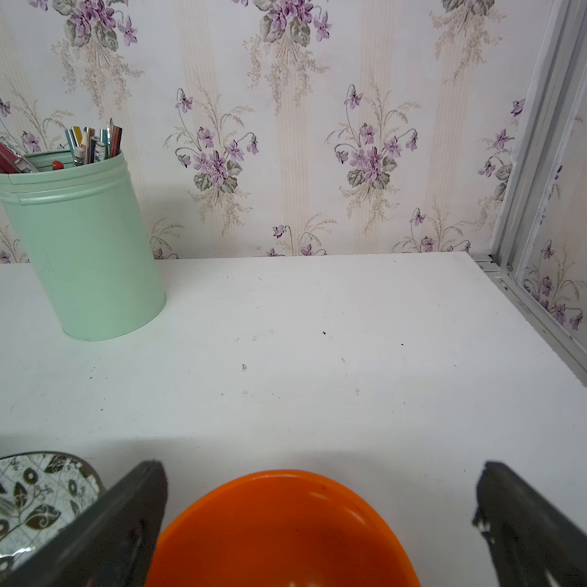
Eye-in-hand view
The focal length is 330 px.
lateral and vertical end effector move to the orange bowl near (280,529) ... Left 17 mm and down 77 mm.
remaining stroke from the gripper tips to the orange bowl ... 31 mm.
